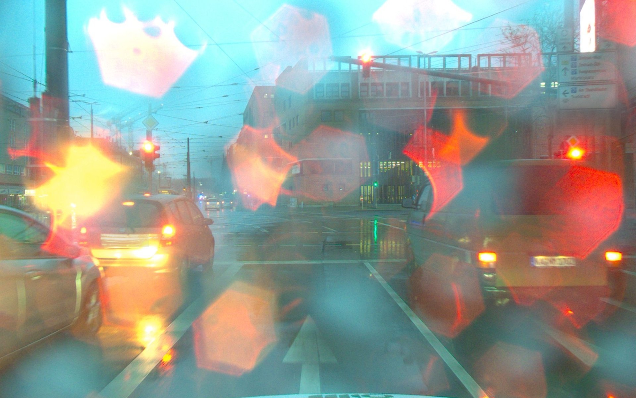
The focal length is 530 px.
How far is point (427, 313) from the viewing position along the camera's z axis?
20.8 feet

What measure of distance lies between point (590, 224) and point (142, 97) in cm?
1584

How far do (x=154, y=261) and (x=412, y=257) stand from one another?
4.16 meters

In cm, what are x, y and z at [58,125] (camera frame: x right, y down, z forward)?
(-553, -139, 1118)

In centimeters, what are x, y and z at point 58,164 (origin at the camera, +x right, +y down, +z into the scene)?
(-542, -61, 1093)

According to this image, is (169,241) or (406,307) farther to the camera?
(169,241)

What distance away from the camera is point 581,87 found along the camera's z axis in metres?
21.0

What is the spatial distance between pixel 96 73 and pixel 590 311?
16660 mm

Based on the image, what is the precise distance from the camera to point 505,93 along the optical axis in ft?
71.6

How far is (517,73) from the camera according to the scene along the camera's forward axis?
70.9 ft

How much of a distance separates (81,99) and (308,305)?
13748 mm

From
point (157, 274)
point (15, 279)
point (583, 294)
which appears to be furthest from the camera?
point (157, 274)

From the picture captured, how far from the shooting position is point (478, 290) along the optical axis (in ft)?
20.0

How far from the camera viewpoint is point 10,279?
164 inches

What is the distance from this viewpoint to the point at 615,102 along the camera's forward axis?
20.8 m

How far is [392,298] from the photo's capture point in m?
7.74

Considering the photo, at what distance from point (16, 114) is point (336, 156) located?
65.1 metres

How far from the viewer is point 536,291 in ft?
19.8

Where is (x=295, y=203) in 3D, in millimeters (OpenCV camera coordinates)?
(-4052, 1134, 79644)

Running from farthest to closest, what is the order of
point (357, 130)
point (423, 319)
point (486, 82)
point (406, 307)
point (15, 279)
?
point (357, 130)
point (486, 82)
point (406, 307)
point (423, 319)
point (15, 279)

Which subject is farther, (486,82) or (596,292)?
(486,82)

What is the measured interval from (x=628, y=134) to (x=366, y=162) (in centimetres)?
5500

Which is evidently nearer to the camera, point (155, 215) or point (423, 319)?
point (423, 319)
